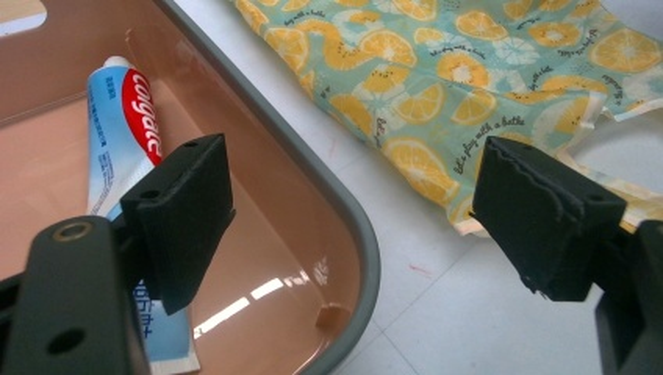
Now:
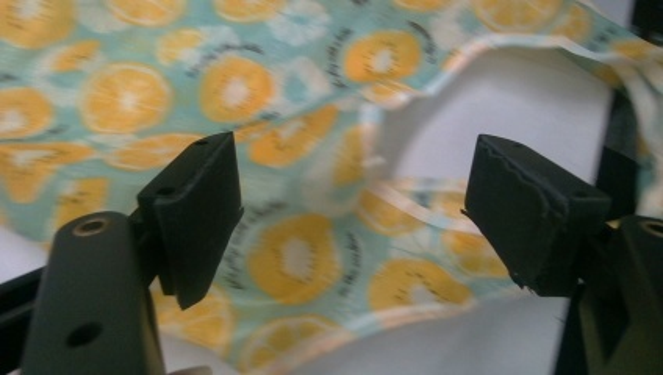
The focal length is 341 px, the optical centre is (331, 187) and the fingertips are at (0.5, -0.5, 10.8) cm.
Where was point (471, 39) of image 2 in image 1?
[657, 98]
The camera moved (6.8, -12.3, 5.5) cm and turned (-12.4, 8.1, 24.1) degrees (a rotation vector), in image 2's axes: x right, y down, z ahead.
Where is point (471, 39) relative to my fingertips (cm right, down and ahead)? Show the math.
Match in image 1: (657, 98)
Lens distortion: small
With the camera's turn undone = (657, 98) rotated by (12.4, -8.1, -24.1) degrees = (531, -92)
Parallax in y = -92 - 39 = -131 px
Pixels from centre = -92 - 187 = -279 px
Depth = (focal length * move down - pixels from centre * move ahead) / parallax = (341 * (-12.3) - (-279) * 5.5) / (-131) = (-4194.3 - (-1534.5)) / (-131) = -2659.8 / (-131) = 20.3 cm
Right of the camera = (x - centre x) * depth / focal length = (471 - 331) * 20.3 / 341 = 8.3 cm
Down from the camera = (y - centre y) * depth / focal length = (39 - 187) * 20.3 / 341 = -8.8 cm
From the fingertips = (right, down, depth) - fingertips = (8.3, -8.8, 20.3) - (0.5, -0.5, 10.8) = (7.8, -8.3, 9.5) cm
Would closing now pinch that exact spot? no
